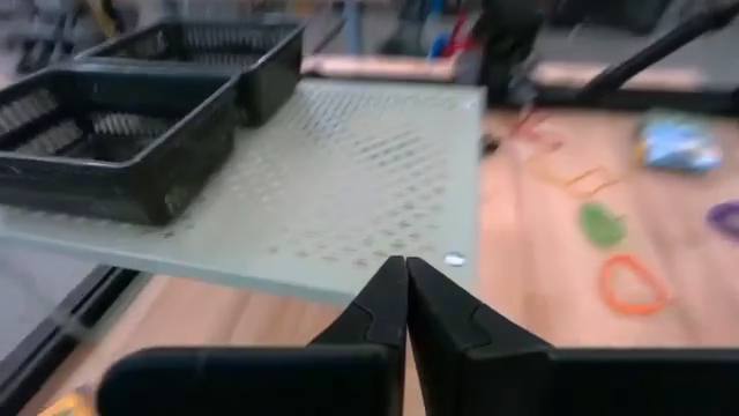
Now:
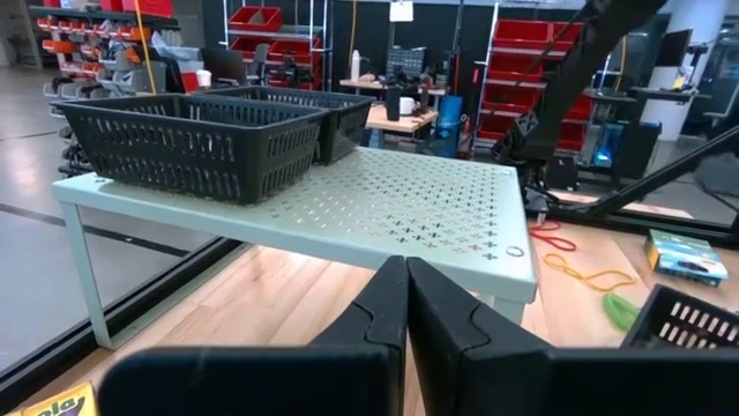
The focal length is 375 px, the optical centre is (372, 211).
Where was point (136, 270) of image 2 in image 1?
hidden
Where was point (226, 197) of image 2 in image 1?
[133, 219]
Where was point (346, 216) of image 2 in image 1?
[272, 226]
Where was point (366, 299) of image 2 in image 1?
on the gripper
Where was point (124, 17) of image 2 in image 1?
out of view
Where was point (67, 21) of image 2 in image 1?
out of view
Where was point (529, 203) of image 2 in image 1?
[513, 94]
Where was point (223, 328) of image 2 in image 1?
[198, 300]
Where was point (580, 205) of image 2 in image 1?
[570, 88]
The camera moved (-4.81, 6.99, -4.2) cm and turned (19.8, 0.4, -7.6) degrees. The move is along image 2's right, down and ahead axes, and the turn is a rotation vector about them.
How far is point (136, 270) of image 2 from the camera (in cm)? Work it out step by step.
Same point in image 1: hidden, so can't triangulate
Estimated depth ≈ 195.9 cm
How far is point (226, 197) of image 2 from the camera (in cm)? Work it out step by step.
Same point in image 1: (133, 219)
Lens distortion: small
Without the rotation = (133, 219) rotated by (-19.8, -0.4, 7.6) degrees = (108, 320)
Disparity in y = 320 - 197 = 123 px
Pixels from centre = 320 - 211 = 109 px
Depth = (focal length · move down - pixels from centre · move ahead) / disparity = (375 · 6.99 - 109 · (-4.2)) / 123 = (2621.25 - (-457.8)) / 123 = 3079.05 / 123 = 25.0 cm
